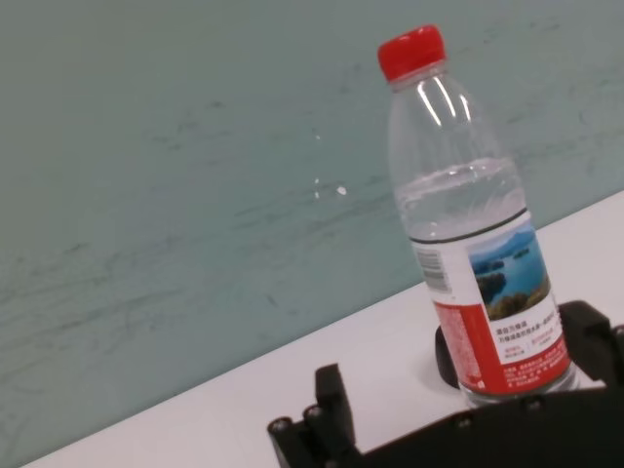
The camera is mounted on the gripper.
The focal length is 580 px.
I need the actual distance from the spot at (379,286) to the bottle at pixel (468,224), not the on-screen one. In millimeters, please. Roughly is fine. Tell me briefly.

Looks like 332 mm.

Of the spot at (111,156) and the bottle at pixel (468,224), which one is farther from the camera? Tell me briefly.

The spot at (111,156), by depth.

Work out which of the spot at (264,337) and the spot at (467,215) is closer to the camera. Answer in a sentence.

Pretty sure it's the spot at (467,215).

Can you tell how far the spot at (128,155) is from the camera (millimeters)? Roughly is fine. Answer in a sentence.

It's roughly 523 mm from the lens.

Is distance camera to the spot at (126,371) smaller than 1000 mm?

yes

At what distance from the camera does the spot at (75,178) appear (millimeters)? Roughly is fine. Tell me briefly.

Looks like 512 mm.

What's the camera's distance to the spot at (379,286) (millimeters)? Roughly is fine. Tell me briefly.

Around 615 mm.

